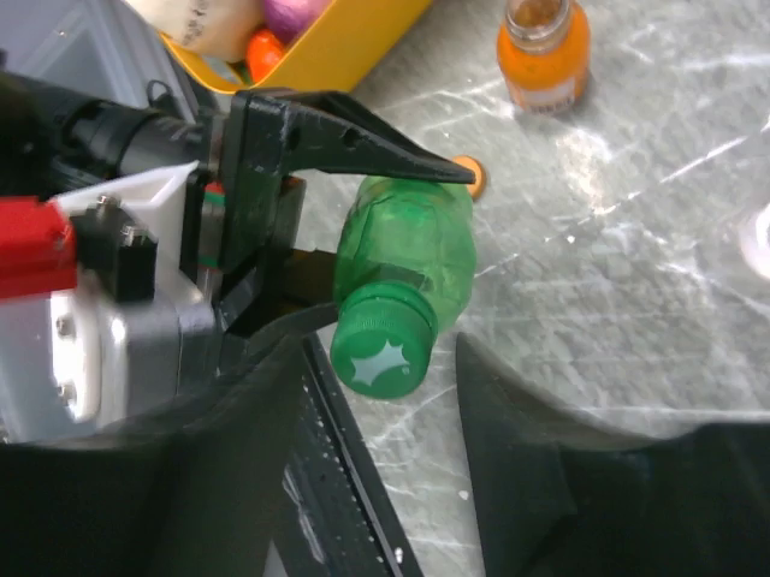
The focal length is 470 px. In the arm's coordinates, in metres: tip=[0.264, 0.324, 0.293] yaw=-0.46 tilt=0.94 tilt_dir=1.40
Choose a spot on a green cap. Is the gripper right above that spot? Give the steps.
Green cap: pixel (386, 333)
Where the gripper would land: (377, 344)
Offset right in the picture ≈ 0.010 m
Offset up in the picture ≈ 0.005 m
Picture right, in the arm's axes = (cos(yaw), sin(yaw)) = (cos(-0.46), sin(-0.46)) = (0.896, -0.444)
Picture up, in the arm's axes = (-sin(yaw), cos(yaw)) = (0.444, 0.896)
Move = offset right * picture right + offset up * picture up = 0.010 * (0.896, -0.444) + 0.005 * (0.444, 0.896) = (0.011, 0.000) m
New position = tip + move = (0.264, 0.324) + (0.011, 0.000) = (0.275, 0.324) m
Distance to move = sqrt(0.011^2 + 0.000^2) = 0.011 m
Lined up (within 0.02 m)? 0.011 < 0.02, so yes
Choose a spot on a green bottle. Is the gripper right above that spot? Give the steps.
Green bottle: pixel (404, 251)
Where the gripper would land: (377, 344)
Offset right in the picture ≈ 0.003 m
Offset up in the picture ≈ 0.030 m
Picture right, in the arm's axes = (cos(yaw), sin(yaw)) = (cos(-0.46), sin(-0.46)) = (0.896, -0.444)
Picture up, in the arm's axes = (-sin(yaw), cos(yaw)) = (0.444, 0.896)
Move = offset right * picture right + offset up * picture up = 0.003 * (0.896, -0.444) + 0.030 * (0.444, 0.896) = (0.016, 0.026) m
New position = tip + move = (0.264, 0.324) + (0.016, 0.026) = (0.280, 0.350) m
Distance to move = sqrt(0.016^2 + 0.026^2) = 0.031 m
Lined up (within 0.02 m)? 0.031 >= 0.02, so no
